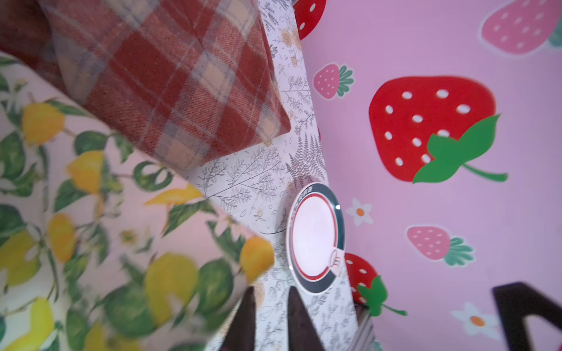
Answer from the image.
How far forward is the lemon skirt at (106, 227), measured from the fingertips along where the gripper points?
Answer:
Roughly 1.7 centimeters
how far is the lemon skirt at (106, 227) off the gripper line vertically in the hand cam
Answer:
Up by 2.6 centimeters
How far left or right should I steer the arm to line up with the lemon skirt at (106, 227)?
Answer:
Left by 8.1 centimeters
